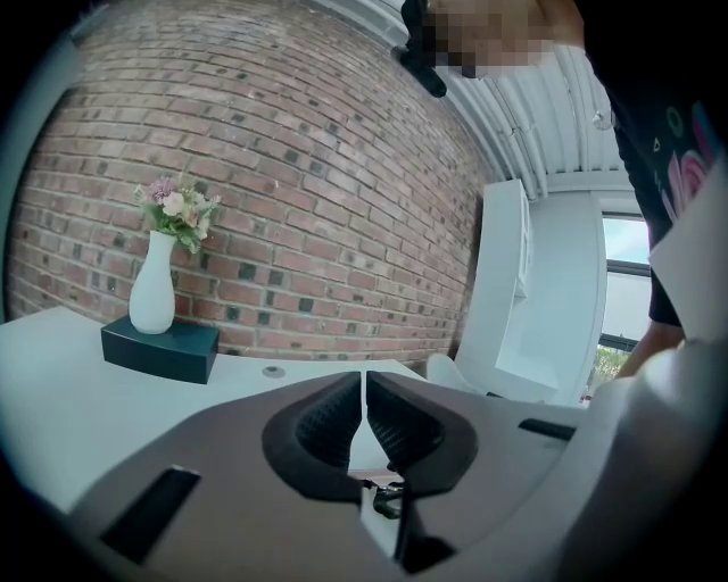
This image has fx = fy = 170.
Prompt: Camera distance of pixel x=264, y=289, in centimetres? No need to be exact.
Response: About 44 cm.

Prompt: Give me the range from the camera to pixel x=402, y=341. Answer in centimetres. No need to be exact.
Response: I'd estimate 78 cm.

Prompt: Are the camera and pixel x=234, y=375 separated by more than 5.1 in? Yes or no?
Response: Yes

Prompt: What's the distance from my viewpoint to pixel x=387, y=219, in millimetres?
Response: The depth is 651 mm.

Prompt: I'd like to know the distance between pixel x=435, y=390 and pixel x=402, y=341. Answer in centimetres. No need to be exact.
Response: About 75 cm.

